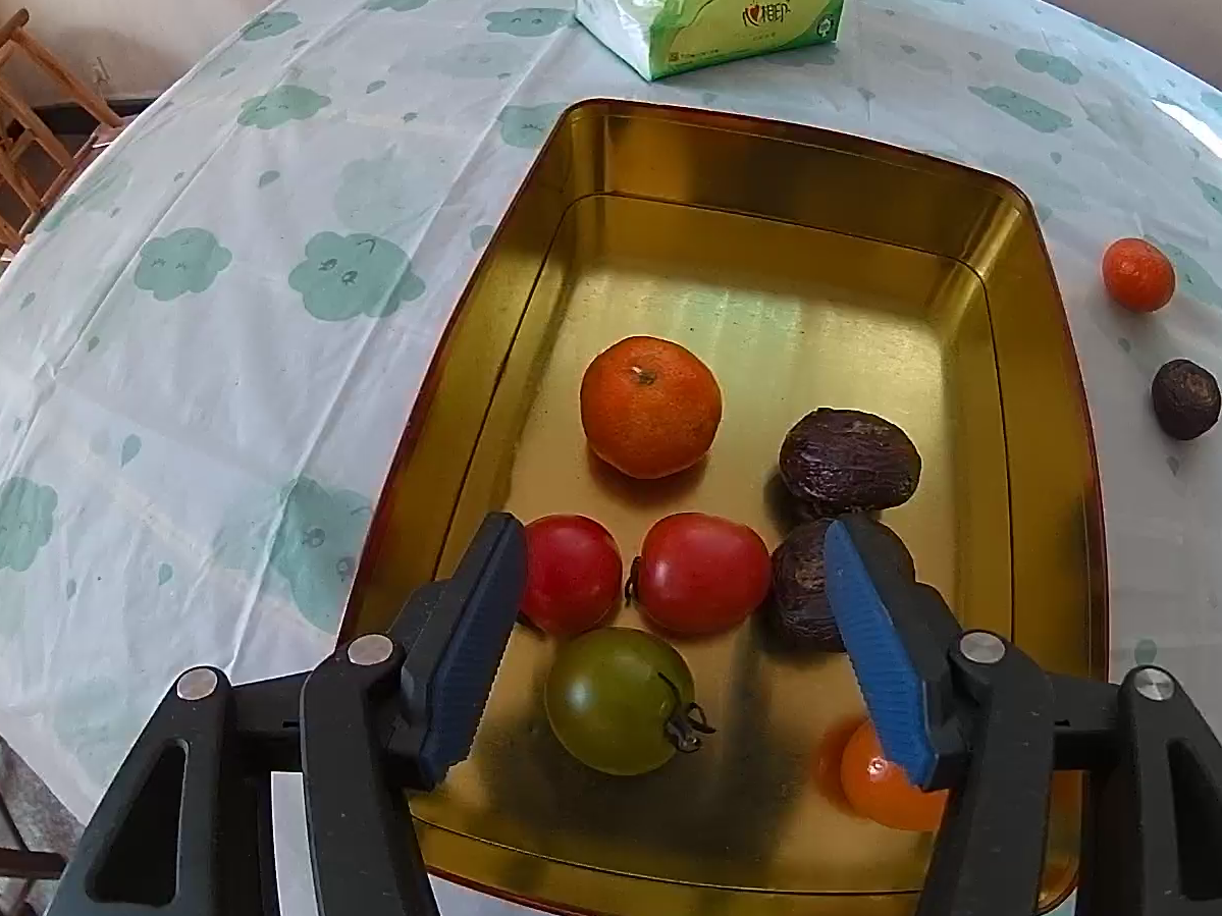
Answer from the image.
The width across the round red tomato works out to 3.4 cm.
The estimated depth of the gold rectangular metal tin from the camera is 18.6 cm.
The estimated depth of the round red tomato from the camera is 14.8 cm.
